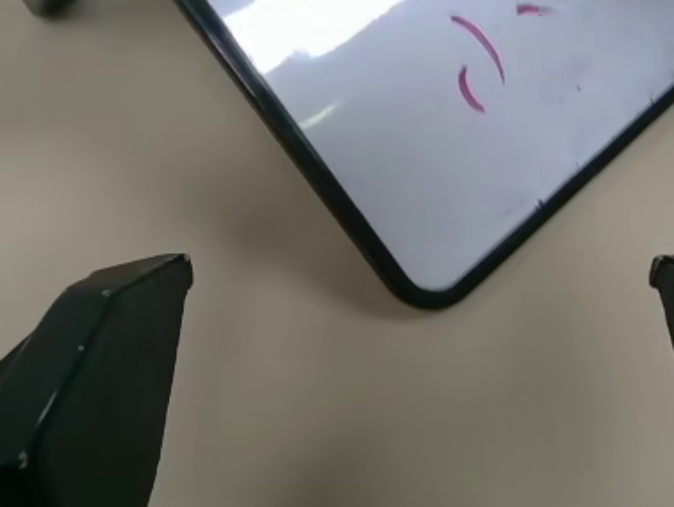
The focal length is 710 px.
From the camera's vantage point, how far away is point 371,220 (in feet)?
0.50

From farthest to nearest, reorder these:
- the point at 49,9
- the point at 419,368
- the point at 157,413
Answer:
the point at 49,9 → the point at 419,368 → the point at 157,413

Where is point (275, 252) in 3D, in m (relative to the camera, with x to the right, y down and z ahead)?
(-0.015, 0.000, 0.169)

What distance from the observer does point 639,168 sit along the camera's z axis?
0.17 m

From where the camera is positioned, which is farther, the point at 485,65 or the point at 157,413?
the point at 485,65

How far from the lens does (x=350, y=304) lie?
161mm

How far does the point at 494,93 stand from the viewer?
16.3 cm

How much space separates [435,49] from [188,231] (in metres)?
0.07

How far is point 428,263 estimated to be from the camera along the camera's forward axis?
15.3 centimetres

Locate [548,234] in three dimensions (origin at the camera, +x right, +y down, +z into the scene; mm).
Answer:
(50, -5, 165)

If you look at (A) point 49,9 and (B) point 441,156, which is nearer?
(B) point 441,156

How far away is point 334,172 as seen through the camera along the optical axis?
0.497ft

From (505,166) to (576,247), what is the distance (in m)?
0.03

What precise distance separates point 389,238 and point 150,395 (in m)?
0.08

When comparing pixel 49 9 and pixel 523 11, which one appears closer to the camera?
pixel 523 11

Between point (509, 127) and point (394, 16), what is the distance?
37 millimetres

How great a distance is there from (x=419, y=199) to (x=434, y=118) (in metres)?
0.02

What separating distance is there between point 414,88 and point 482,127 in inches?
0.73

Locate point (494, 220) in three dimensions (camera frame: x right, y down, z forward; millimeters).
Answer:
(36, -8, 159)

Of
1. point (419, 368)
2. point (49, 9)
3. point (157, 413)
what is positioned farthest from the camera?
point (49, 9)

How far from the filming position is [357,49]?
0.510ft

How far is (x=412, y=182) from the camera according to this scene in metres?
0.16

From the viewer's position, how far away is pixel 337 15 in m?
0.15
